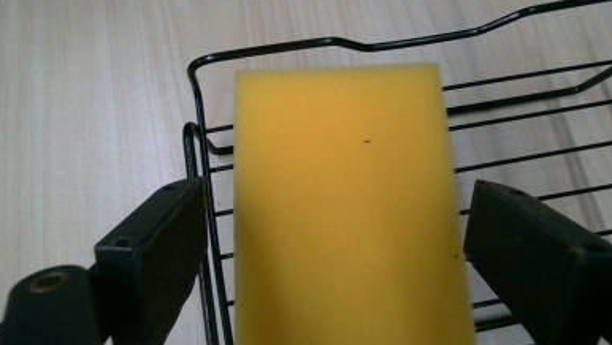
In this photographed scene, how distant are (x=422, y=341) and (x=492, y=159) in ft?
0.388

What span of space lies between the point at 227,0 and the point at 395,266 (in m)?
0.177

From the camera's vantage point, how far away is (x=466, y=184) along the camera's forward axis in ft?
0.583

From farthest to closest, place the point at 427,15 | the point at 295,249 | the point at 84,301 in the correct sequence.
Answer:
the point at 427,15 → the point at 295,249 → the point at 84,301

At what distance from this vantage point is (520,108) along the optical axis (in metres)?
0.187

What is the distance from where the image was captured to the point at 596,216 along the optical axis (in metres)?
0.173

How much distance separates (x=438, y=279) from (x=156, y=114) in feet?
0.521

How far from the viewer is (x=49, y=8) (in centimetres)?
19.8

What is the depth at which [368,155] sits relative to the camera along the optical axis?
0.359 feet

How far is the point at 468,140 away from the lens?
0.599ft

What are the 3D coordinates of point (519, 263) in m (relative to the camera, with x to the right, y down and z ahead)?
(0.043, 0.018, 0.070)

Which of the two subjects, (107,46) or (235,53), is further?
(107,46)

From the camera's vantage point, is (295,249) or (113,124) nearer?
(295,249)

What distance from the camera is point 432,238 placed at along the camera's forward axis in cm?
10.4

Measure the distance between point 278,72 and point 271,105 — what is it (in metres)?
0.013

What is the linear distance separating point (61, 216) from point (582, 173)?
10.62 inches

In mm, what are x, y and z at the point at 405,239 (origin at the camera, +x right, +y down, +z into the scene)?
(30, 20, 104)

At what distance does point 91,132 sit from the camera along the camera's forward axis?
18.3 cm

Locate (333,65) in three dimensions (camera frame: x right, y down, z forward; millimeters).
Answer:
(15, -59, 191)

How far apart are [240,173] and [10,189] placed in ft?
0.489

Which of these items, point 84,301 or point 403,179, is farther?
point 403,179

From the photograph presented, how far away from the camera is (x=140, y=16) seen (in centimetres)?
19.7

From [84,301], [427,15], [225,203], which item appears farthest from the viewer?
[427,15]
